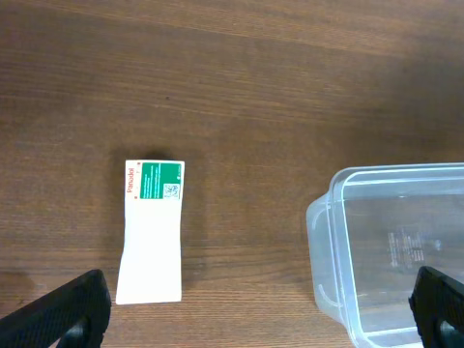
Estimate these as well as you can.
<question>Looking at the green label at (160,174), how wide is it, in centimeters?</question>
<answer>3.3 centimeters.</answer>
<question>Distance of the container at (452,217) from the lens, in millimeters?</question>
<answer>359 millimeters.</answer>
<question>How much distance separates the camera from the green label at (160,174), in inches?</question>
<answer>10.9 inches.</answer>
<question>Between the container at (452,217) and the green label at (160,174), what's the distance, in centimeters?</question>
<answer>32.3 centimeters.</answer>
